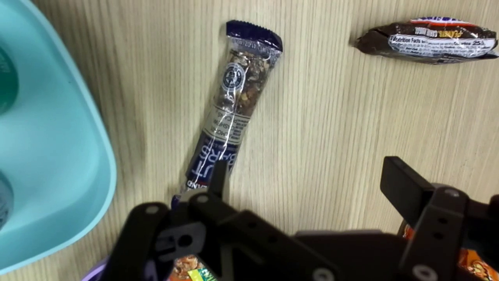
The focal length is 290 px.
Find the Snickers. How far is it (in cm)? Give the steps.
Location: (429, 41)
Edge pixels: (425, 17), (427, 63)
Span in the image = √((427 - 425)² + (63 - 17)²) = 46 px
True span ≈ 3.8 cm
Depth = focal length × true span / span in the image = 290 × 3.8 / 46 = 24.0 cm
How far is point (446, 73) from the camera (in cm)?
28.3
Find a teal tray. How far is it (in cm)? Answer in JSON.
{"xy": [59, 155], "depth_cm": 20.8}
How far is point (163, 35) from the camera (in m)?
0.201
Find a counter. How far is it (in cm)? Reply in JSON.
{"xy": [319, 109], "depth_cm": 25.6}
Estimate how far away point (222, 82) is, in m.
0.210
